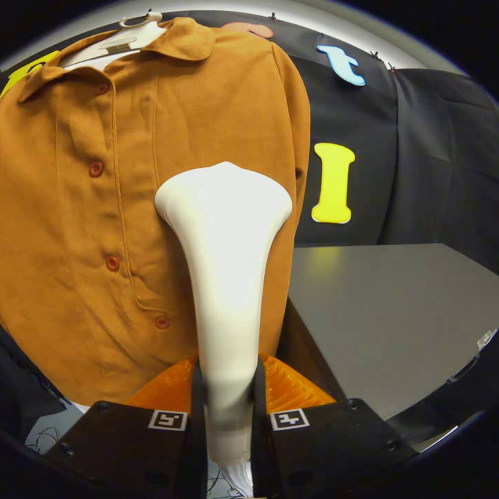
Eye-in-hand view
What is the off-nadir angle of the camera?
68 degrees
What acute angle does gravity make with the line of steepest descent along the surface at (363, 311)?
90 degrees
